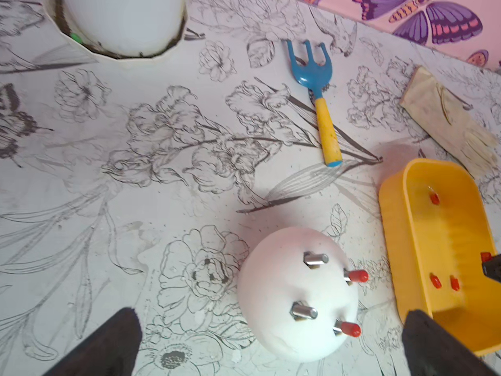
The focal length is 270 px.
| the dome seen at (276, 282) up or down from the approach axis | down |
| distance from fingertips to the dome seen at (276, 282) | 151 millimeters |
